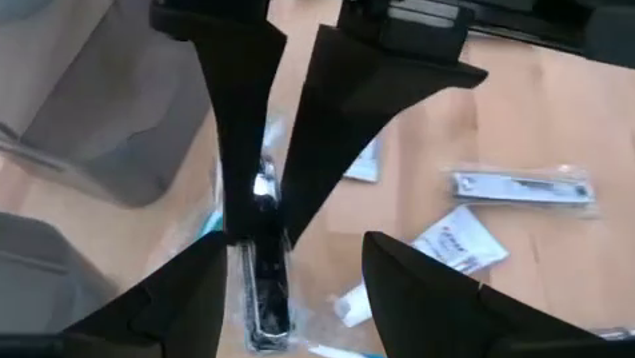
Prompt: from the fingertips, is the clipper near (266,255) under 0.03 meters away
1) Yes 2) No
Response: 1

